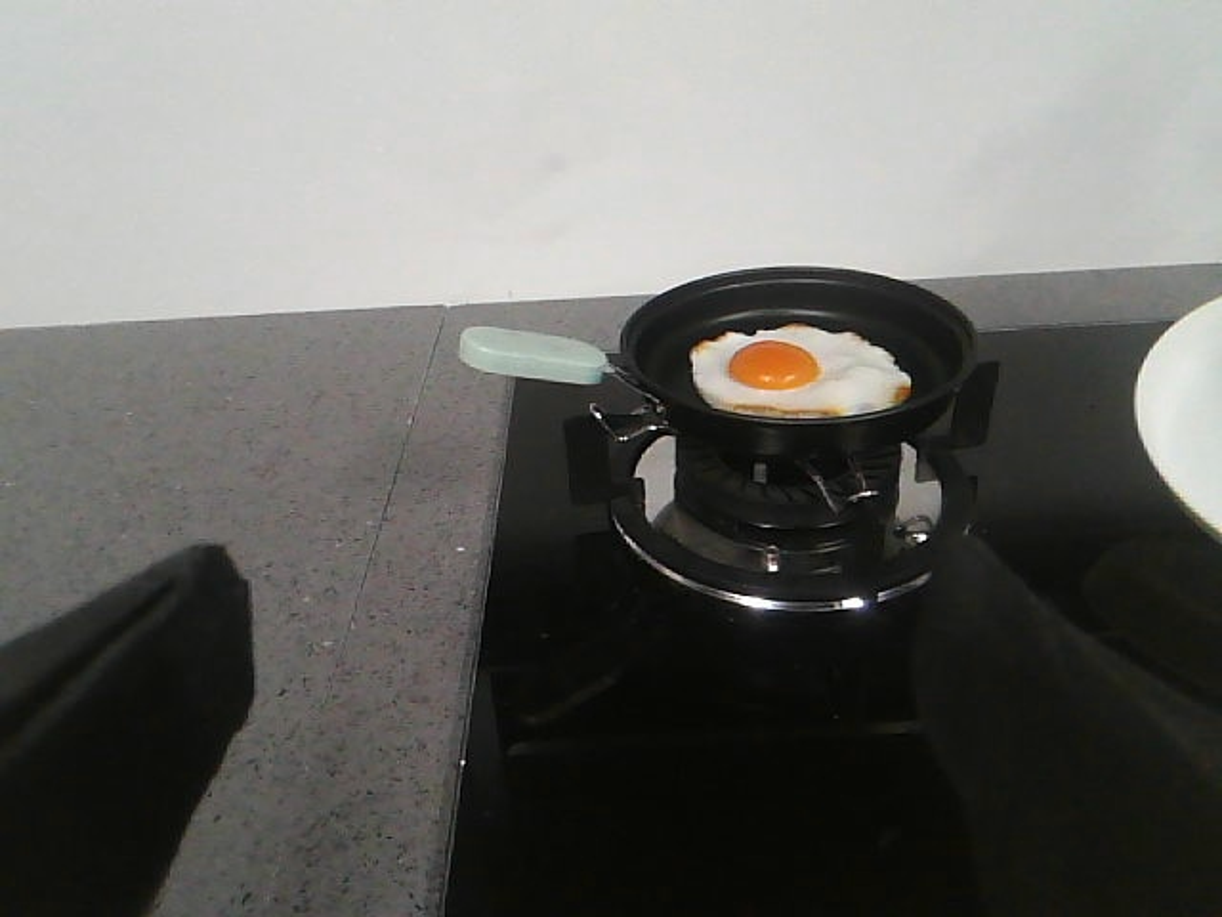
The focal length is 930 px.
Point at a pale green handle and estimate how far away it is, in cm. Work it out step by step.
Position in the image: (503, 352)
Opposite edges: (459, 345), (606, 365)
Apparent size = sqrt((606 - 459)^2 + (365 - 345)^2) = 148 px
True size ≈ 6.3 cm
Distance = focal length * true size / apparent size = 930 * 6.3 / 148 = 39.6 cm
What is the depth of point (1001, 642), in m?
0.087
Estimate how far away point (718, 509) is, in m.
0.436
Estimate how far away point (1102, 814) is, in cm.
7.4
